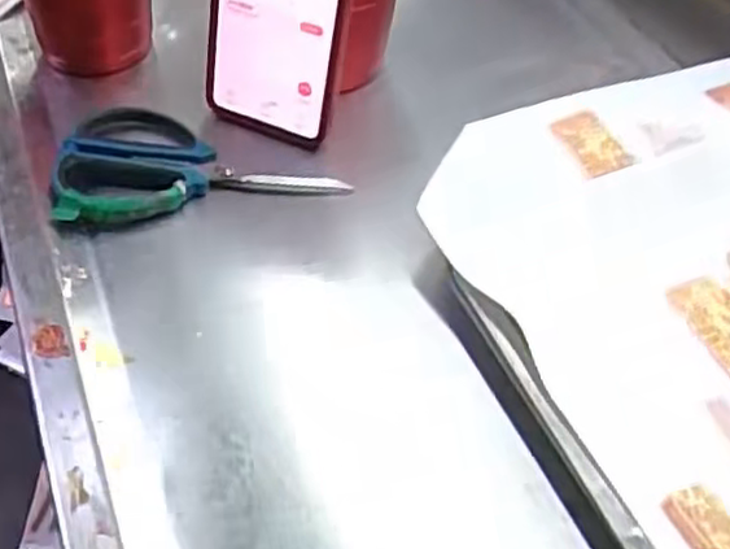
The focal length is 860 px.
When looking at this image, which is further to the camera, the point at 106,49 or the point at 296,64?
the point at 106,49

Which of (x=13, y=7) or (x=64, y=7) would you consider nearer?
(x=64, y=7)

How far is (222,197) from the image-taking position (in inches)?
18.82

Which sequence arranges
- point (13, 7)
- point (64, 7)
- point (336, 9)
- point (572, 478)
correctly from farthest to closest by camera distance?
1. point (13, 7)
2. point (64, 7)
3. point (336, 9)
4. point (572, 478)

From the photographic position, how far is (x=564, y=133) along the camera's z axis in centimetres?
48.4

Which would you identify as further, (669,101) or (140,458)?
(669,101)

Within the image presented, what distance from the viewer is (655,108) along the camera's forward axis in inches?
19.77

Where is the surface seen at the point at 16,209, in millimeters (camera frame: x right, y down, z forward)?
(-194, -36, 457)

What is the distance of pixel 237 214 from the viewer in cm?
48.0

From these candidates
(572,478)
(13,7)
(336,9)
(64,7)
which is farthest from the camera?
(13,7)

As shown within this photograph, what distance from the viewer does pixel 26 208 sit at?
1.499ft

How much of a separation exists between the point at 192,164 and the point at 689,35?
358 mm

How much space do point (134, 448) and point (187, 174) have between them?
0.531 ft

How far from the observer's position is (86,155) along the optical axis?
18.55 inches

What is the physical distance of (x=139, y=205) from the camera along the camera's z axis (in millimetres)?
458

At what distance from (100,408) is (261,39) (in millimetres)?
227

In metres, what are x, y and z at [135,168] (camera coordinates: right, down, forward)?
(-0.131, -0.061, 0.476)

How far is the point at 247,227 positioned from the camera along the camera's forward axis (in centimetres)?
48.5

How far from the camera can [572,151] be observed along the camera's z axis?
47.8 cm

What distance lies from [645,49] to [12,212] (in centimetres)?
44.6

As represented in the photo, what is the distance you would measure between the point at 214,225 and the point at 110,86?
15.1 centimetres

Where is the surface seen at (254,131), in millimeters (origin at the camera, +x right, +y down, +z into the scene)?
(-68, -87, 520)
